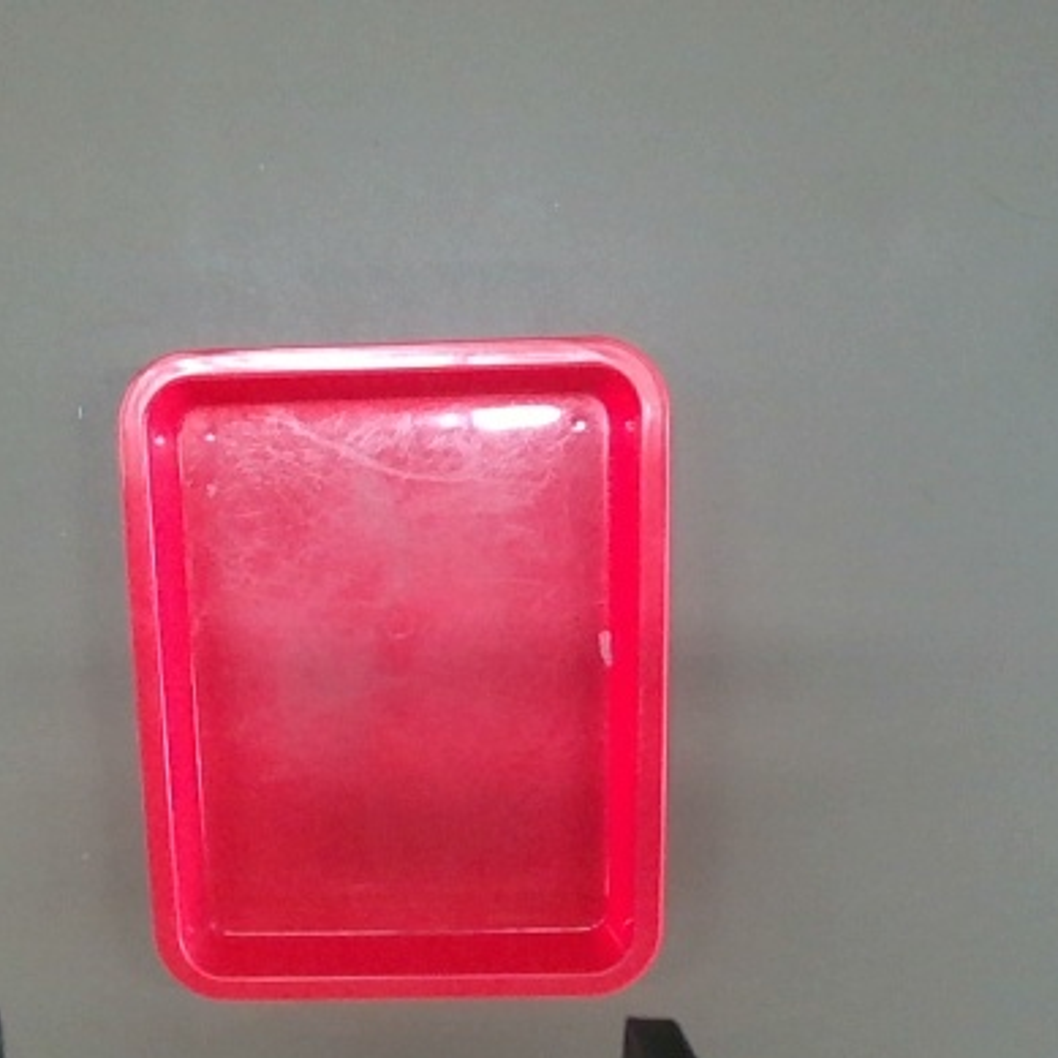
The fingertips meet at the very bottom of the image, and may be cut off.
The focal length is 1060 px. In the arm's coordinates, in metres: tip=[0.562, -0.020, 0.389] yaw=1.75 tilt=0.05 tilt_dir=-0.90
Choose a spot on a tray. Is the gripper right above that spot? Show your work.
Tray: pixel (395, 545)
Where the gripper would land: (399, 665)
Error right in the picture ≈ -0.002 m
Error up in the picture ≈ 0.063 m
Picture right, in the arm's axes = (cos(yaw), sin(yaw)) = (cos(1.75), sin(1.75)) = (-0.178, 0.984)
Picture up, in the arm's axes = (-sin(yaw), cos(yaw)) = (-0.984, -0.178)
Move = error right * picture right + error up * picture up = -0.002 * (-0.178, 0.984) + 0.063 * (-0.984, -0.178) = (-0.062, -0.013) m
New position = tip + move = (0.562, -0.020) + (-0.062, -0.013) = (0.500, -0.033) m
Distance to move = sqrt((-0.062)^2 + (-0.013)^2) = 0.063 m
Lined up (within 0.02 m)? 0.063 >= 0.02, so no
